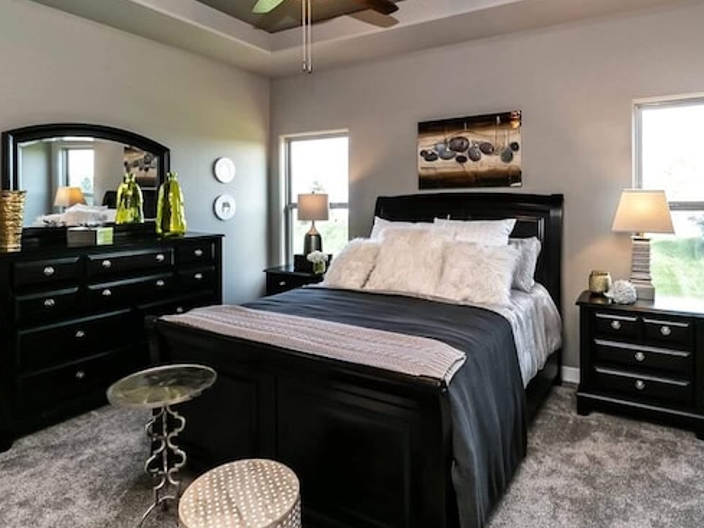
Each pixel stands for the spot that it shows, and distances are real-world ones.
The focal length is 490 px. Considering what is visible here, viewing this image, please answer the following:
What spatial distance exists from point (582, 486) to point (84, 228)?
3.40m

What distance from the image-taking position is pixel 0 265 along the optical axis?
277 cm

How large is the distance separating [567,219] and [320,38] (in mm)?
2421

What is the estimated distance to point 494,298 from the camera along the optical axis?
273cm

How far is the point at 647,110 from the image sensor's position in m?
3.32

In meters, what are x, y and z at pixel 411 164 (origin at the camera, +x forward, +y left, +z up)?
(4.25, -0.52, 0.86)

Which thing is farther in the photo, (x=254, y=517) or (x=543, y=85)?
(x=543, y=85)

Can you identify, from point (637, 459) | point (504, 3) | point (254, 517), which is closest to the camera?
point (254, 517)

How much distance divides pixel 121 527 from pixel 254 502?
83 cm

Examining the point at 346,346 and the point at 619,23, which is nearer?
the point at 346,346

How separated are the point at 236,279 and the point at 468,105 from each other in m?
2.69

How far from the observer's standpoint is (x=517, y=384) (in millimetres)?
2367

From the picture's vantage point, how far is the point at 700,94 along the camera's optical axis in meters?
3.06

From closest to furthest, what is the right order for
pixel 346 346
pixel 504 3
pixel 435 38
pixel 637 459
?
pixel 346 346 → pixel 637 459 → pixel 504 3 → pixel 435 38

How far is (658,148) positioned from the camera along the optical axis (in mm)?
3300

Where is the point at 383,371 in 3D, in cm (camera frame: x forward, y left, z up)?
(172, -11, -37)

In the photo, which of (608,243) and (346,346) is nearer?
(346,346)

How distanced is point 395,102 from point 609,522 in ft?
11.3

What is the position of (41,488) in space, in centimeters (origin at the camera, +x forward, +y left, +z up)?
(241, 146, -105)

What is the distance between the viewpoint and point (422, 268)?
306 cm

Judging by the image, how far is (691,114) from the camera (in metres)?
3.19

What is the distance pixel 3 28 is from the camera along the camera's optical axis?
315 cm

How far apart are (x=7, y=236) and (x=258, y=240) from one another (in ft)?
7.89
